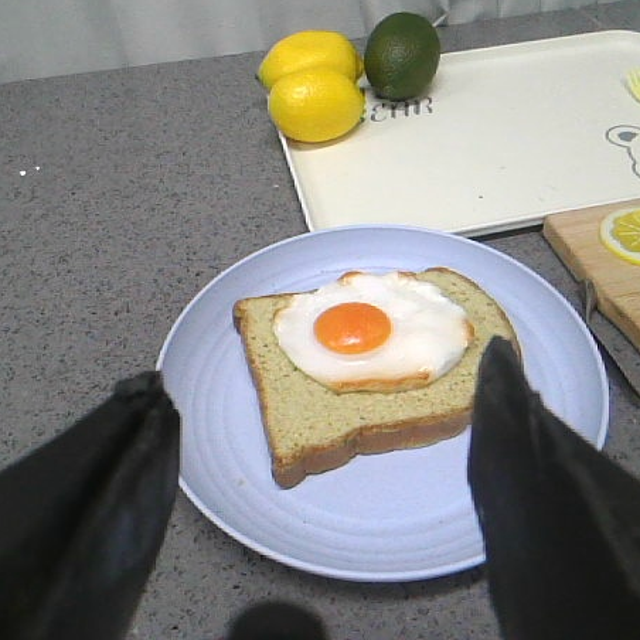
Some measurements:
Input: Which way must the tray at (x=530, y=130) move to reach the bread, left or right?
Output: left
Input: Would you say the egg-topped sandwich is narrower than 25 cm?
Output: yes
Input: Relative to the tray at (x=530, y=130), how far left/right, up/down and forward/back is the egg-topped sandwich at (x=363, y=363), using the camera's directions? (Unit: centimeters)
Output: left by 14.5 cm, then down by 16.0 cm, then back by 22.7 cm
